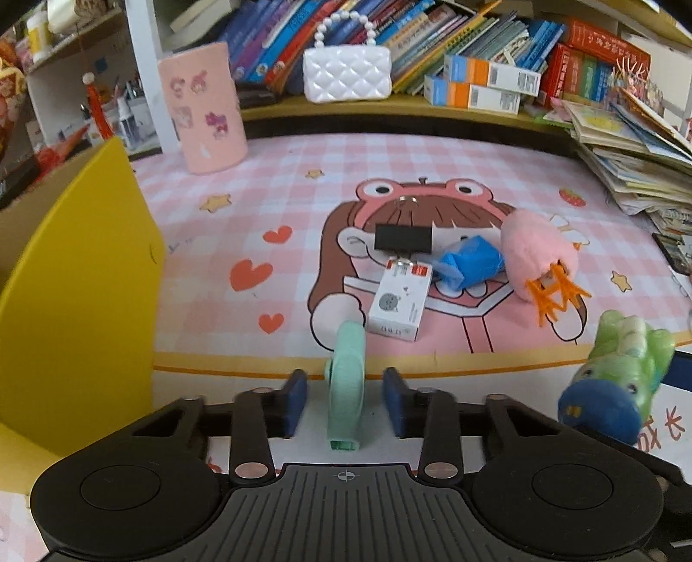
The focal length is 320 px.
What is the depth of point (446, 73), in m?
0.371
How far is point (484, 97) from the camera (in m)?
0.374
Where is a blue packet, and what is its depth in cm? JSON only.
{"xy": [472, 260], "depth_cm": 19.6}
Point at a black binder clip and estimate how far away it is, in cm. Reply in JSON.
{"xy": [402, 238], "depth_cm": 21.7}
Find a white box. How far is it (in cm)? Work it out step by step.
Position in the image: (400, 301)
Edges: (376, 291), (424, 304)
Size in pixels = sqrt((424 - 376)^2 + (304 - 291)^2) = 50 px
True size ≈ 3.0 cm
Depth = focal length * true size / size in pixels = 320 * 3.0 / 50 = 19.2 cm
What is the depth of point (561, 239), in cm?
17.0
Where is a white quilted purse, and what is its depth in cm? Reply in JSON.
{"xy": [346, 74], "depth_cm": 36.3}
